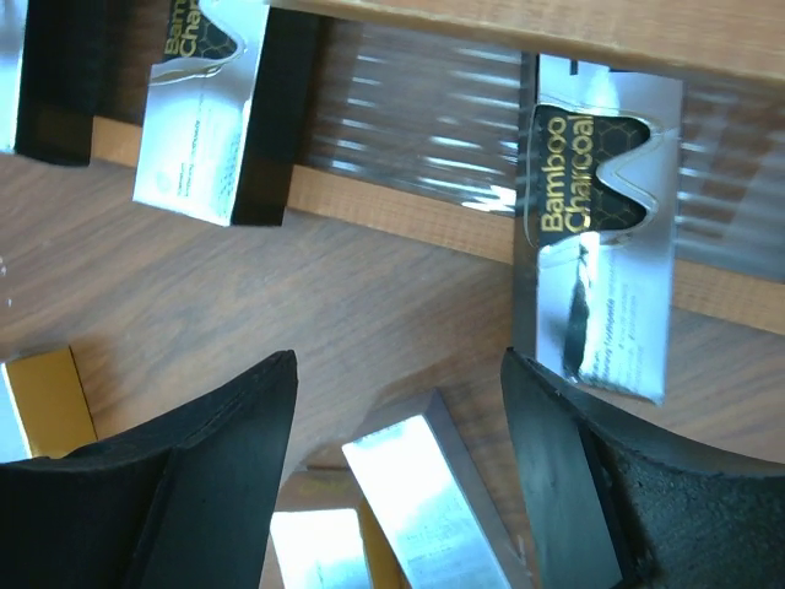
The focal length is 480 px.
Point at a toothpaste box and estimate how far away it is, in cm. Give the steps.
Location: (227, 95)
Endpoints: (148, 97), (302, 123)
Apparent size = √((302 - 148)² + (123 - 97)²) = 156 px
Real size ≈ 6.2 cm
Distance = focal length × real size / apparent size = 480 × 6.2 / 156 = 19.1 cm
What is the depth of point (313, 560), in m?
0.231
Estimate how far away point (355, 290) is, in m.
0.250
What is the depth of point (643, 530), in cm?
6.2
